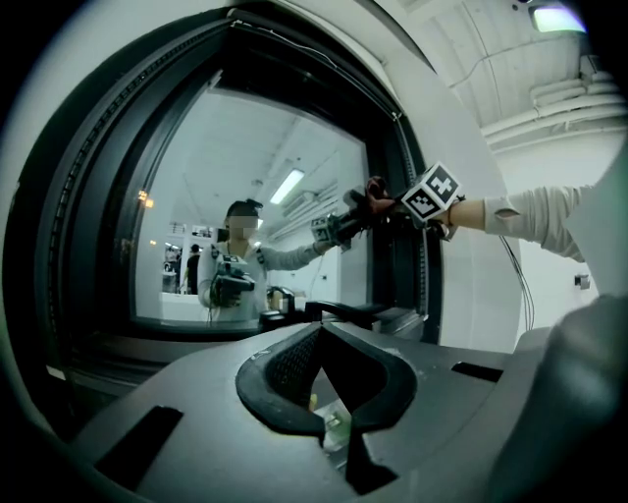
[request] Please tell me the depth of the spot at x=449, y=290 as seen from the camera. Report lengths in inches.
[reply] 13.5 inches.
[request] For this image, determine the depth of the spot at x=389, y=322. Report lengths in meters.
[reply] 0.287 meters.
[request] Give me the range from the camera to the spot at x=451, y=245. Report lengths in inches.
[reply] 13.8 inches.
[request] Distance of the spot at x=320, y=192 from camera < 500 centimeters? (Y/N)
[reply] Y.
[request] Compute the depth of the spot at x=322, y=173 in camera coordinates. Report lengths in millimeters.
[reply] 2376 millimeters.
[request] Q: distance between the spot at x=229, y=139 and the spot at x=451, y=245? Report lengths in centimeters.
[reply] 249.8 centimeters.
